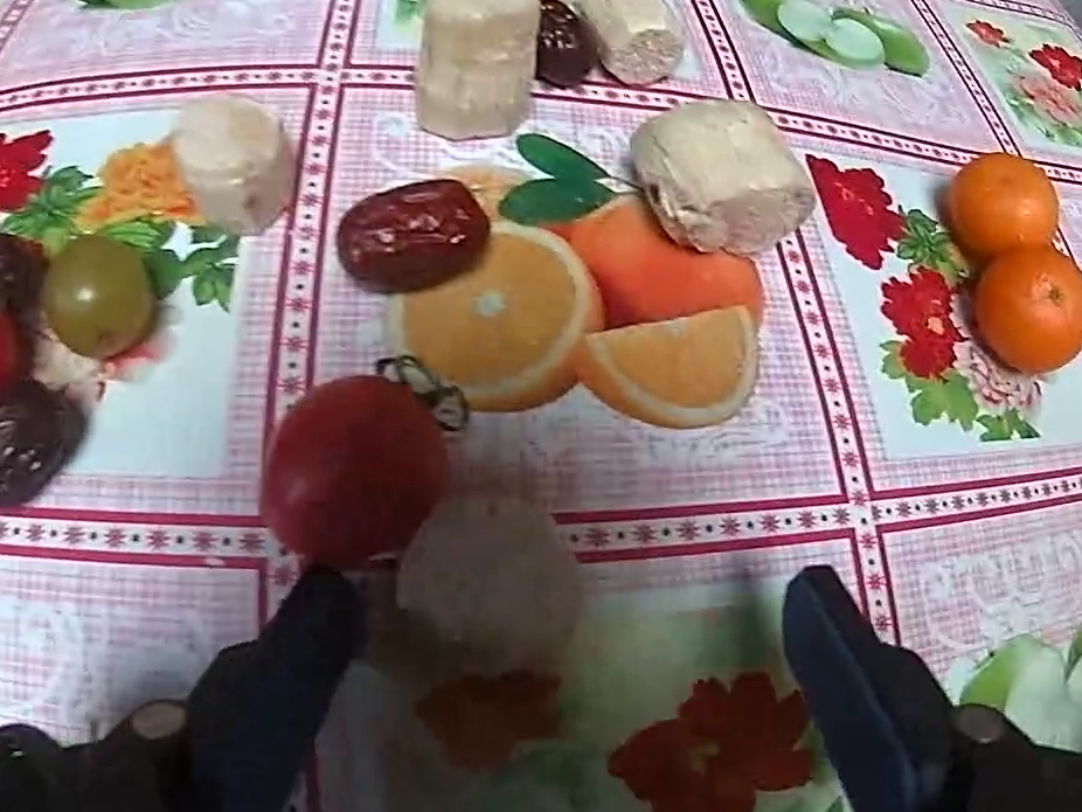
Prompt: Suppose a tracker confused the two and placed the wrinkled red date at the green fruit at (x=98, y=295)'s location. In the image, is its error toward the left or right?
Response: left

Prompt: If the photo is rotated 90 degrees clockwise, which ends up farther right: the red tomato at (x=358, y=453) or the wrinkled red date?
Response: the wrinkled red date

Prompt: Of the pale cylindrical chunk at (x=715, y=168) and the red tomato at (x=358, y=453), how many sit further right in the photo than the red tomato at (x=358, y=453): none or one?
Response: one

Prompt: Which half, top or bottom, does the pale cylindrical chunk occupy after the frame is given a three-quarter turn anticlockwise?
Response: bottom

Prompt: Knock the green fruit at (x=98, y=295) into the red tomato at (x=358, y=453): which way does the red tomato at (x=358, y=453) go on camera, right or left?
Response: right

